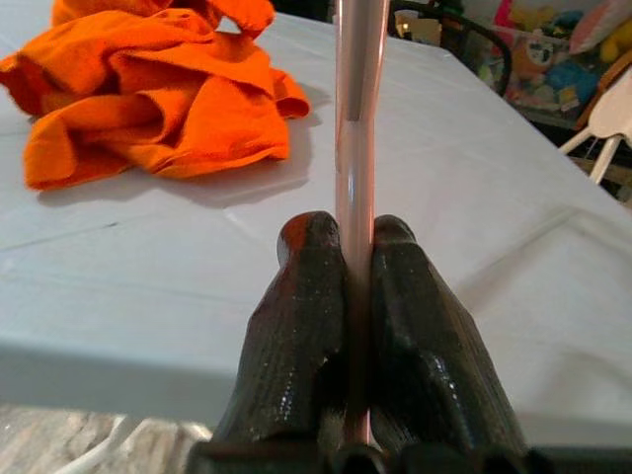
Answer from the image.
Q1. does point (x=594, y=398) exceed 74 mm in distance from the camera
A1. Yes

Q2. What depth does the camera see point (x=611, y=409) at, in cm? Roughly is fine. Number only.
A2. 15

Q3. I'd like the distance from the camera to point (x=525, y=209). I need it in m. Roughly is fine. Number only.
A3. 0.26

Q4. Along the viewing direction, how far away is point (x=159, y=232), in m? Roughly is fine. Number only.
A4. 0.18

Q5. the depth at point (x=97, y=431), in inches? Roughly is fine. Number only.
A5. 32

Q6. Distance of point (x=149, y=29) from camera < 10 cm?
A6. No

